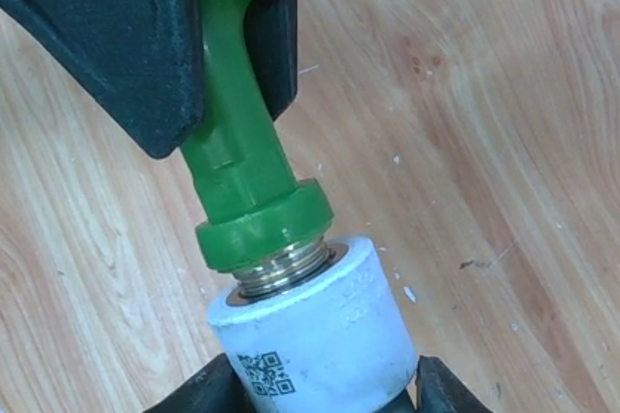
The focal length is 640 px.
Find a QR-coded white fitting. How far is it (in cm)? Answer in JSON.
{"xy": [315, 340], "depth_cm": 11.7}
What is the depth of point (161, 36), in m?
0.100
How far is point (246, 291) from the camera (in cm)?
12.4
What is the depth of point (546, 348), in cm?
31.4
